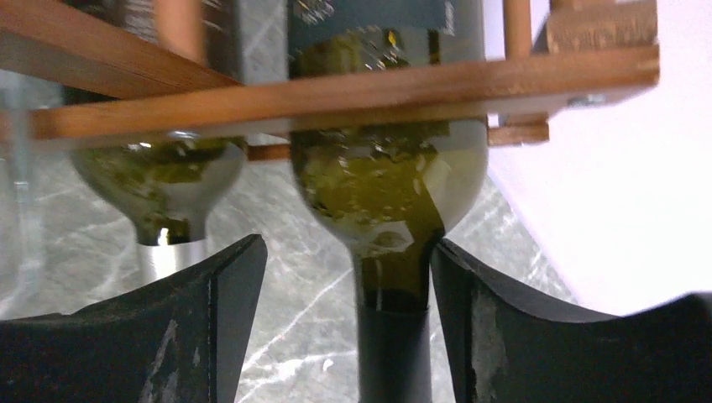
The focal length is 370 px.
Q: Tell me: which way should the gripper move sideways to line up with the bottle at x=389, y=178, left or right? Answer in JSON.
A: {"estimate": "right"}
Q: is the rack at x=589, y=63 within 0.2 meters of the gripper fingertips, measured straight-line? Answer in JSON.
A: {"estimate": true}
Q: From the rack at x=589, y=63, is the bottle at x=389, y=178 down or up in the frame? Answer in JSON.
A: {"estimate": "down"}
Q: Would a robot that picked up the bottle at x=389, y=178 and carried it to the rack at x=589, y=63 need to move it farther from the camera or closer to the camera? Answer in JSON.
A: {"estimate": "closer"}
